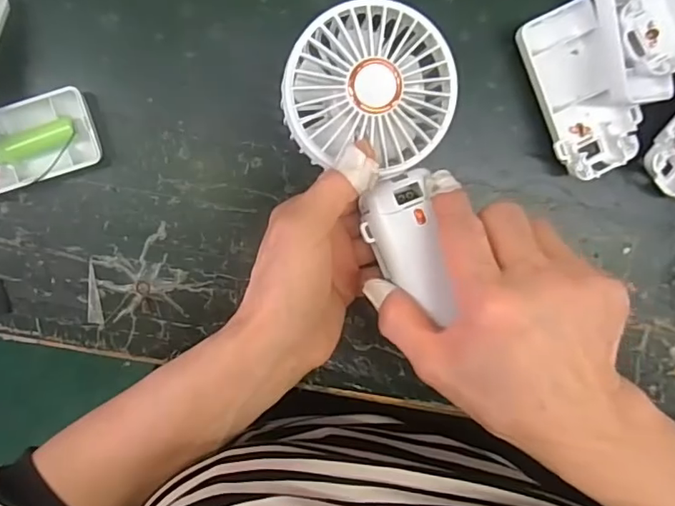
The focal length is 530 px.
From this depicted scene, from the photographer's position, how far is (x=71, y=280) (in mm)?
306

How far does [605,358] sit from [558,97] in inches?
6.52

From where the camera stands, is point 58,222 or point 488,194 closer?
point 58,222

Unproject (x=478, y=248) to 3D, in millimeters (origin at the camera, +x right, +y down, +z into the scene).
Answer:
(61, -2, 256)

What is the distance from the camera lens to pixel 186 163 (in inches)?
12.19

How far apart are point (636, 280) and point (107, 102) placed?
13.35 inches

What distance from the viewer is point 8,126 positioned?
0.28m

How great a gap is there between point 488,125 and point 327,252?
5.58 inches

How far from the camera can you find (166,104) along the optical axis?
0.30 m

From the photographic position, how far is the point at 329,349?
27.9 cm

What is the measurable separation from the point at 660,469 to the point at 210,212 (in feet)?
0.81

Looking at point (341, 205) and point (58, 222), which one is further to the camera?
point (58, 222)

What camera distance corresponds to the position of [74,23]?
0.947 feet

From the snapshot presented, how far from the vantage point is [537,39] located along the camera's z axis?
0.32m

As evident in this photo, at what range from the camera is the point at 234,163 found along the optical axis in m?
0.31

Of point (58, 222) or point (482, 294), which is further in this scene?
point (58, 222)

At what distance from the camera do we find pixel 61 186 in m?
0.30

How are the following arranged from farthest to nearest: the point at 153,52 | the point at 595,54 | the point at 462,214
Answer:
the point at 595,54 > the point at 153,52 > the point at 462,214

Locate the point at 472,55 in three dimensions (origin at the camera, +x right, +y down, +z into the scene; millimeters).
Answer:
(74, -113, 329)

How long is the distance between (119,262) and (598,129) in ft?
0.96

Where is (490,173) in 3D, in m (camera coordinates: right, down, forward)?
(0.087, -0.047, 0.340)

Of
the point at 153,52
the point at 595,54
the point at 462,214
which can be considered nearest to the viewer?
the point at 462,214

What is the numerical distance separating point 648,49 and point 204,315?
288 mm
